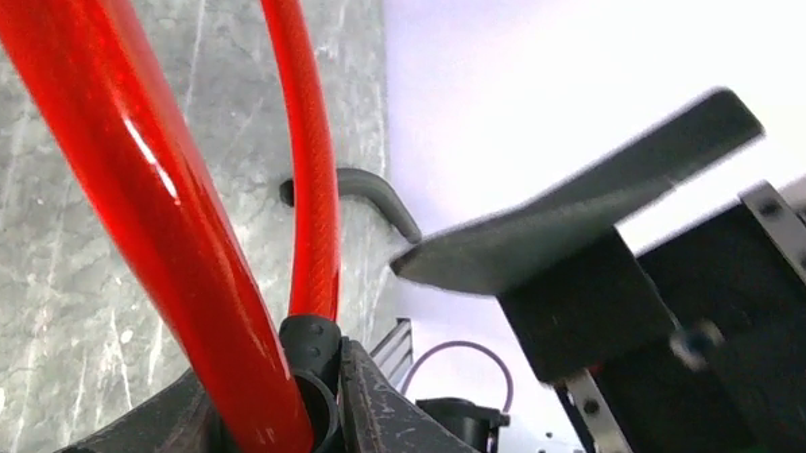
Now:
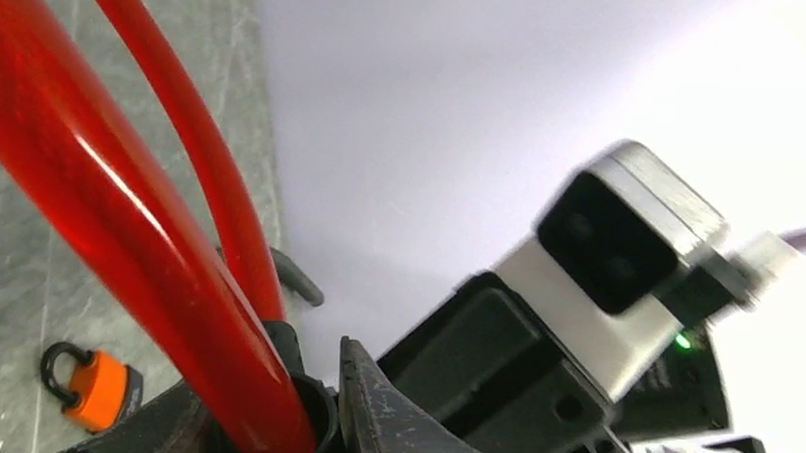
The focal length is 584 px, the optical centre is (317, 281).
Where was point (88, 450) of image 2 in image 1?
on the gripper
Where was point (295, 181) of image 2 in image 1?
[403, 111]
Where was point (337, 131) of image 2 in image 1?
[453, 60]
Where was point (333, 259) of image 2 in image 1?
[435, 196]
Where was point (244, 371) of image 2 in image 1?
on the gripper
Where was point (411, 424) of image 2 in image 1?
on the gripper
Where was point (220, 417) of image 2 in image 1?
on the gripper
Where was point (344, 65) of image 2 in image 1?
out of view
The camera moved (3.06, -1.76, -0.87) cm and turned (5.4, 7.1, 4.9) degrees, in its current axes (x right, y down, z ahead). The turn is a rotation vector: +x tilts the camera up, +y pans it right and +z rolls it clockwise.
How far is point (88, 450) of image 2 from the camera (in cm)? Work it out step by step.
In image 1: it moves with the camera, so can't triangulate
Depth ~ 7.6 cm
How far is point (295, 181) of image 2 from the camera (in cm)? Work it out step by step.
In image 1: (403, 111)
Lens distortion: small
With the camera's turn undone = (403, 111) rotated by (-5.4, -7.1, -4.9) degrees = (317, 167)
Shift in x = 317 - 295 = 22 px
Pixels from centre = 317 - 317 = 0 px
Depth = (focal length * move right - pixels from centre * move ahead) / shift = (584 * 3.06 - 0 * (-0.87)) / 22 = (1787.04 - 0) / 22 = 1787.04 / 22 = 81.2 cm
